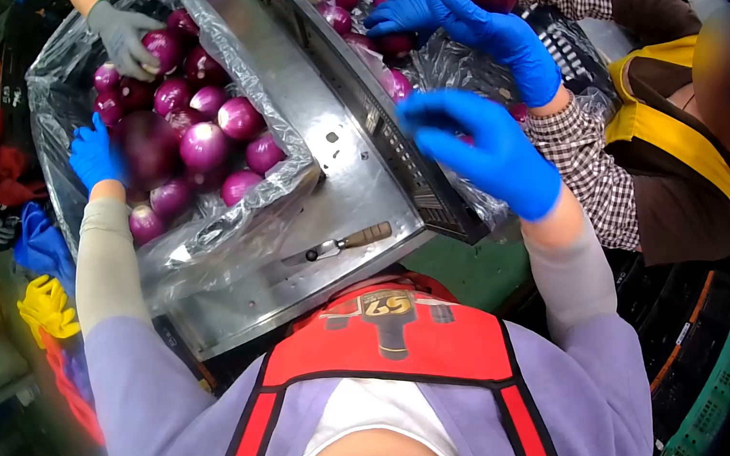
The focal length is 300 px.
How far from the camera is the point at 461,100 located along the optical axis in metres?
0.211

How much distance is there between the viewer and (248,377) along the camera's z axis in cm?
22.7

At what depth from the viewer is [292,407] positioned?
192 mm

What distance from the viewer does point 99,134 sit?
0.321 m

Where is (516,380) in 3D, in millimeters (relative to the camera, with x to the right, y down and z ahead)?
(129, 126, 197)

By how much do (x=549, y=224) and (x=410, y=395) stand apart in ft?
0.600

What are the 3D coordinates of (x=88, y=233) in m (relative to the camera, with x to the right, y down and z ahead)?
(-0.335, 0.014, 0.243)

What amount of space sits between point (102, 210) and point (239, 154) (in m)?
0.266

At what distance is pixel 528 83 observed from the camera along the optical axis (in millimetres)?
236

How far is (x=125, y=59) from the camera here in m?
0.312

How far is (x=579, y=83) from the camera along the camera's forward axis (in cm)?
38.5

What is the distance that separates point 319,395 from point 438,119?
236 mm

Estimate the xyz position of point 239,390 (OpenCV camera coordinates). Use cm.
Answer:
(-10.2, 14.4, 21.1)

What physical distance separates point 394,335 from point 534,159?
0.191 metres

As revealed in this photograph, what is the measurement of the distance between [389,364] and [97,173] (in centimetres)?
48.5

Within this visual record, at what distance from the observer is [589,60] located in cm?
31.8

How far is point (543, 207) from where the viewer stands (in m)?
0.214

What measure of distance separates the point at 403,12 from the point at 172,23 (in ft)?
1.562
